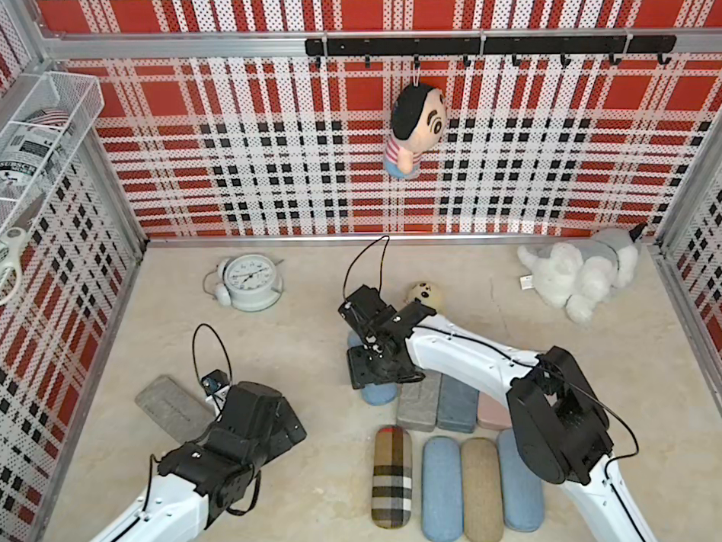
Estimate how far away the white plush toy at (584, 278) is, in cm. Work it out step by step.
True size ≈ 15.3 cm
Endpoints: (577, 240), (592, 317)
Size in pixels = √((592 - 577)² + (317 - 240)²) = 78 px
Focal length ≈ 560 px
Distance = focal length × true size / size in pixels = 560 × 15.3 / 78 = 109.8 cm
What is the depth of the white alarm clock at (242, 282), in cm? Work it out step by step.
True size ≈ 12.0 cm
Endpoints: (242, 253), (242, 310)
Size in pixels = 310 - 253 = 57 px
Distance = focal length × true size / size in pixels = 560 × 12.0 / 57 = 117.9 cm
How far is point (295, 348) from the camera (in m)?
1.069
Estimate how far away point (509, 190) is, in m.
1.211
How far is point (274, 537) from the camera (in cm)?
84.6
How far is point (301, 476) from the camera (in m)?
0.903
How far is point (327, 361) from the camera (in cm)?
105.2
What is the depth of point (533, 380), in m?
0.621
